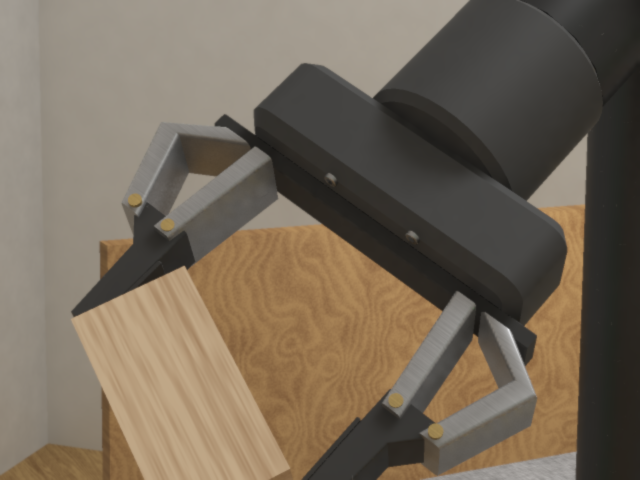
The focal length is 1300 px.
Can you tell how far the surface at [581, 186] is from the camera? 3.240m
Not the pixel distance, the real one: how far is the surface at [591, 339] from the surface at [294, 354]? 0.460m
The surface at [591, 339] — depth? 0.656m
What depth would a depth sensor at the camera report for the surface at [294, 354]? 1.086m
